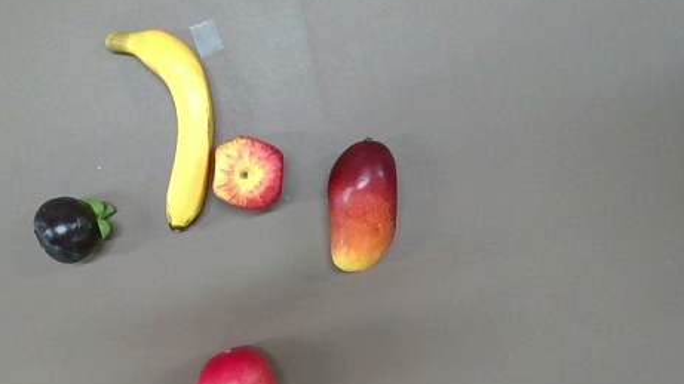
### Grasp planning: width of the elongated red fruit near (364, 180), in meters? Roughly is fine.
0.06

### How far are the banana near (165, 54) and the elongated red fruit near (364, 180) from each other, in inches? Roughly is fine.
8

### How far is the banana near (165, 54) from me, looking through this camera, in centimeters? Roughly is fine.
52

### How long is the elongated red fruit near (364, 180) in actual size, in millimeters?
117

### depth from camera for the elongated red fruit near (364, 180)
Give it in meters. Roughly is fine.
0.51

